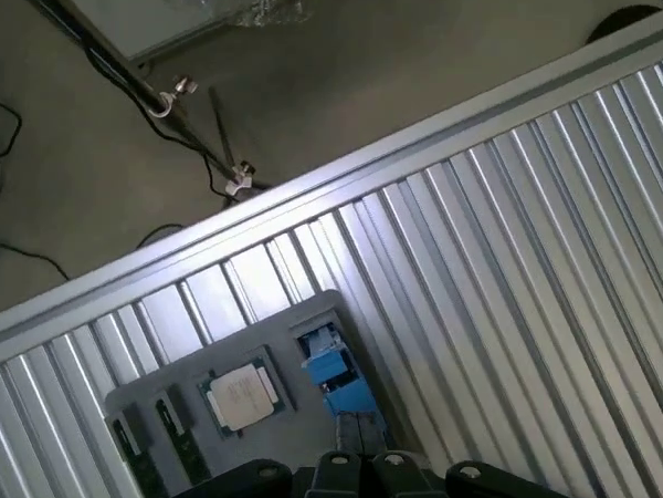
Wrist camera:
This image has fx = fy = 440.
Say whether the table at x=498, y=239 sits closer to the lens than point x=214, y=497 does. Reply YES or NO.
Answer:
NO.
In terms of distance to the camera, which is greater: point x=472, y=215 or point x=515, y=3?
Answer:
Given point x=472, y=215 and point x=515, y=3, the farther one from the lens is point x=515, y=3.
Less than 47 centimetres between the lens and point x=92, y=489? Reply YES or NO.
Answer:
YES.
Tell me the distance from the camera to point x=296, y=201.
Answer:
The depth at point x=296, y=201 is 35.7 centimetres.
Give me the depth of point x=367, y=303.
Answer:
From the viewpoint of this photo, point x=367, y=303 is 35.1 centimetres away.
